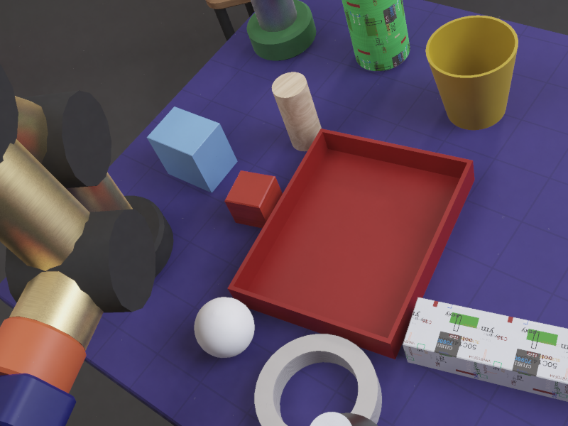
distance camera to the cube at (253, 198) = 30.6 inches
distance camera to the block at (193, 148) = 31.8 inches
distance camera to the ball at (224, 327) = 26.9 inches
distance camera to the spot at pixel (200, 248) = 31.9 inches
distance camera to the spot at pixel (493, 50) = 31.3 inches
distance camera to the spot at pixel (341, 192) = 31.6 inches
